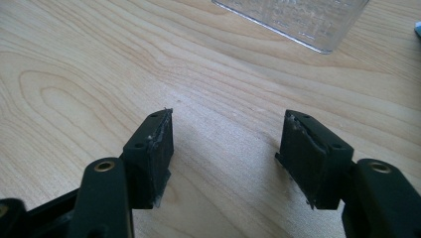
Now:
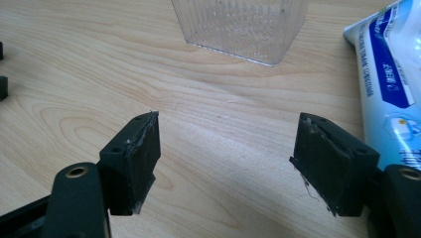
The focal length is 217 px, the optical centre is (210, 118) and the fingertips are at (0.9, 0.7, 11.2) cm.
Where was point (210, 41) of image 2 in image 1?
[245, 6]
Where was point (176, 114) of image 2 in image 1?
[190, 93]
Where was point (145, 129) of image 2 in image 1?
[162, 126]
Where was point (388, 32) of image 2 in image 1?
out of view
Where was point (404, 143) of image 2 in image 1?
out of view
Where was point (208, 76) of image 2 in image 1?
[238, 51]
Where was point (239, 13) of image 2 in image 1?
out of view
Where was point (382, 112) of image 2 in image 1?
out of view
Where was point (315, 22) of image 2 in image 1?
[379, 9]
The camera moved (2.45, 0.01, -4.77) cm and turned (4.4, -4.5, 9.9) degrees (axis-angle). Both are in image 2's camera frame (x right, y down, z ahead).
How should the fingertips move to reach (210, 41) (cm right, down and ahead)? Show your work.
Same point in image 1: (245, 6)
Lens distortion: small
Without the rotation = (245, 6) rotated by (-4.4, 4.5, -9.9) degrees = (243, 19)
Parallax in x = 243 - 210 = 33 px
Pixels from centre = 243 - 210 = 33 px
Depth = (focal length * move right - pixels from centre * move ahead) / parallax = (217 * 2.45 - 33 * (-4.77)) / 33 = (531.65 - (-157.41)) / 33 = 689.06 / 33 = 20.9 cm
Right of the camera = (x - centre x) * depth / focal length = (210 - 210) * 20.9 / 217 = 0.0 cm
Down from the camera = (y - centre y) * depth / focal length = (41 - 118) * 20.9 / 217 = -7.4 cm
Offset = (right, down, depth) - fingertips = (0.0, -7.4, 20.9) - (0.9, 0.7, 11.2) = (-0.9, -8.1, 9.7) cm
Between the fingers? no
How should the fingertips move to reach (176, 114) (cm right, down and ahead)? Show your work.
Same point in image 1: (190, 93)
Lens distortion: small
Without the rotation = (190, 93) rotated by (-4.4, 4.5, -9.9) degrees = (205, 112)
Parallax in x = 205 - 176 = 29 px
Pixels from centre = 205 - 210 = -5 px
Depth = (focal length * move right - pixels from centre * move ahead) / parallax = (217 * 2.45 - (-5) * (-4.77)) / 29 = (531.65 - 23.85) / 29 = 507.8 / 29 = 17.5 cm
Right of the camera = (x - centre x) * depth / focal length = (176 - 210) * 17.5 / 217 = -2.7 cm
Down from the camera = (y - centre y) * depth / focal length = (114 - 118) * 17.5 / 217 = -0.3 cm
Offset = (right, down, depth) - fingertips = (-2.7, -0.3, 17.5) - (0.9, 0.7, 11.2) = (-3.6, -1.0, 6.3) cm
Between the fingers? no
